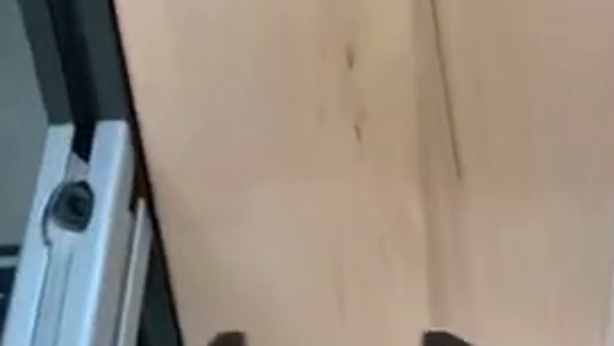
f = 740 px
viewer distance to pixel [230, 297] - 167mm
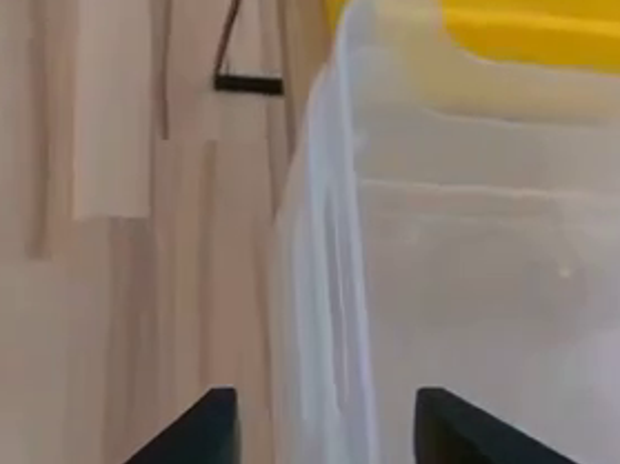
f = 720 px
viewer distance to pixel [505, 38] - 238mm
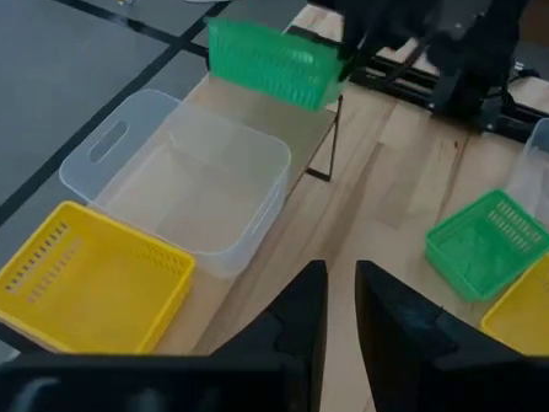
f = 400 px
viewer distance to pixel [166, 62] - 2145mm
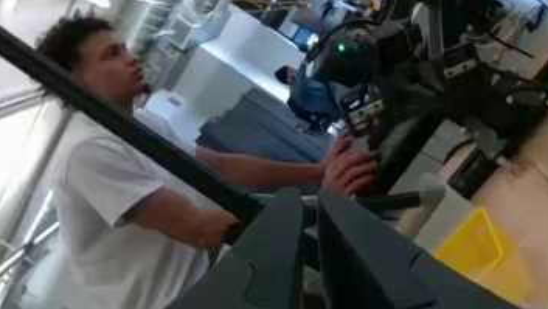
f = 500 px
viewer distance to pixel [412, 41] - 640mm
